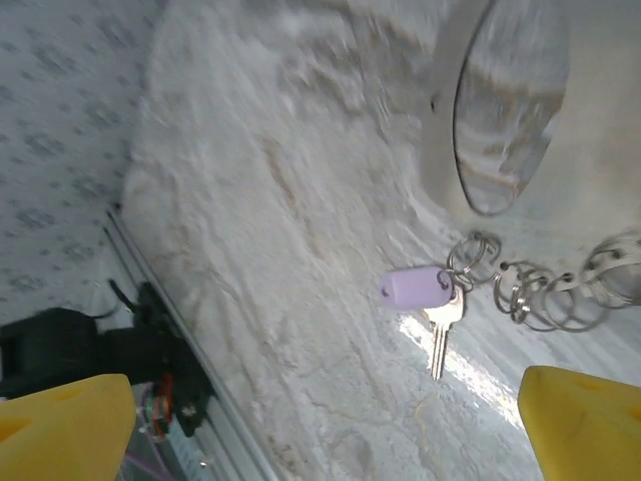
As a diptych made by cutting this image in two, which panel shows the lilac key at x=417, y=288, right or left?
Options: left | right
right
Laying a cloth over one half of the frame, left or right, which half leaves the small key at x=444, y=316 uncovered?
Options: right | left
left
